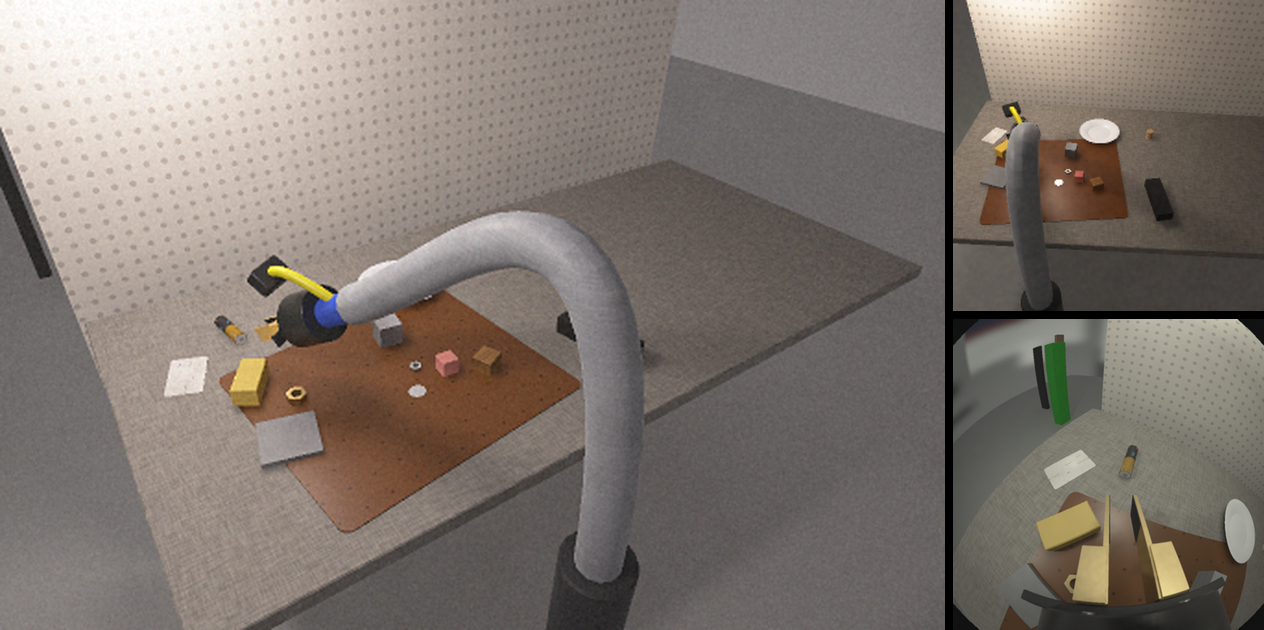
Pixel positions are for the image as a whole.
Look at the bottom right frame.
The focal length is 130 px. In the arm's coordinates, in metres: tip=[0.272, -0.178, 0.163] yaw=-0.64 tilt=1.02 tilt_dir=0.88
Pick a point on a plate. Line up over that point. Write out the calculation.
Plate: pixel (1235, 525)
Spot straight below the gripper: (1113, 522)
Offset right in the image ≈ 0.272 m
Offset up in the image ≈ -0.043 m
Image right, in the arm's axes = (cos(yaw), sin(yaw)) = (cos(-0.64), sin(-0.64)) = (0.802, -0.597)
Image up, in the arm's axes = (-sin(yaw), cos(yaw)) = (0.597, 0.802)
Move = offset right * image right + offset up * image up = 0.272 * (0.802, -0.597) + (-0.043) * (0.597, 0.802) = (0.192, -0.197) m
Target = tip + move = (0.272, -0.178) + (0.192, -0.197) = (0.464, -0.375) m
Distance to move = sqrt(0.192^2 + (-0.197)^2) = 0.275 m
Lined up to begin with (within 0.02 m)? 0.275 >= 0.02, so no
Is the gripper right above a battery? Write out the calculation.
Battery: pixel (1128, 462)
Spot straight below the gripper: (1113, 522)
Offset right in the image ≈ 0.026 m
Offset up in the image ≈ 0.097 m
Image right, in the arm's axes = (cos(yaw), sin(yaw)) = (cos(-0.64), sin(-0.64)) = (0.802, -0.597)
Image up, in the arm's axes = (-sin(yaw), cos(yaw)) = (0.597, 0.802)
Move = offset right * image right + offset up * image up = 0.026 * (0.802, -0.597) + 0.097 * (0.597, 0.802) = (0.079, 0.062) m
Target = tip + move = (0.272, -0.178) + (0.079, 0.062) = (0.351, -0.116) m
Distance to move = sqrt(0.079^2 + 0.062^2) = 0.100 m
Lined up (within 0.02 m)? 0.100 >= 0.02, so no
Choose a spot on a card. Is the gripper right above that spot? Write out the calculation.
Card: pixel (1068, 469)
Spot straight below the gripper: (1113, 522)
Offset right in the image ≈ -0.079 m
Offset up in the image ≈ 0.092 m
Image right, in the arm's axes = (cos(yaw), sin(yaw)) = (cos(-0.64), sin(-0.64)) = (0.802, -0.597)
Image up, in the arm's axes = (-sin(yaw), cos(yaw)) = (0.597, 0.802)
Move = offset right * image right + offset up * image up = -0.079 * (0.802, -0.597) + 0.092 * (0.597, 0.802) = (-0.008, 0.121) m
Target = tip + move = (0.272, -0.178) + (-0.008, 0.121) = (0.264, -0.057) m
Distance to move = sqrt((-0.008)^2 + 0.121^2) = 0.121 m
Lined up (within 0.02 m)? 0.121 >= 0.02, so no
